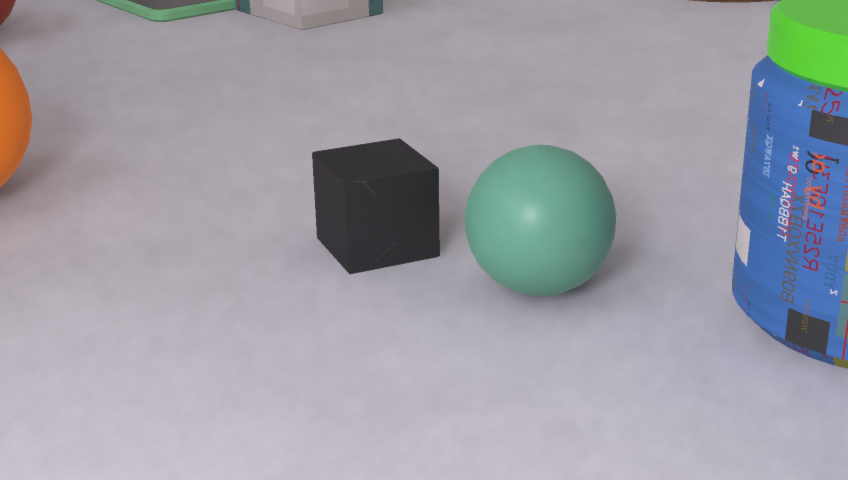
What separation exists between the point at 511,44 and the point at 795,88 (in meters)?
0.375

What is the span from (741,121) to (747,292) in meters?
0.212

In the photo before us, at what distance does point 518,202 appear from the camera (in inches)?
14.37

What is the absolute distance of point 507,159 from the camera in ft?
1.237

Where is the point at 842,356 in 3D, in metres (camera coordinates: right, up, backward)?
(0.119, -0.033, -0.338)

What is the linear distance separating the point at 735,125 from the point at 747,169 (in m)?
0.201

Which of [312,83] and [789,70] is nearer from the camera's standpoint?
[789,70]

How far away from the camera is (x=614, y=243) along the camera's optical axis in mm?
430

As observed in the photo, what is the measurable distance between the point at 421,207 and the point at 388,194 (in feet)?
0.046

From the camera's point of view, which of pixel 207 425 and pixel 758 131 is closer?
pixel 207 425

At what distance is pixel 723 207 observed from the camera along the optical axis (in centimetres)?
45.9

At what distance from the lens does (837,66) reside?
31.6 centimetres

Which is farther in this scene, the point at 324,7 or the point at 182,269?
the point at 324,7

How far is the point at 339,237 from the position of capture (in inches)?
16.21

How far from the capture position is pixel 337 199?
1.332 feet

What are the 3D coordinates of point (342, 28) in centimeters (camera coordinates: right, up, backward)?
(-5.1, 13.1, -73.7)

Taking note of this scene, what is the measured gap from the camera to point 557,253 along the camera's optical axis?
36.5 centimetres

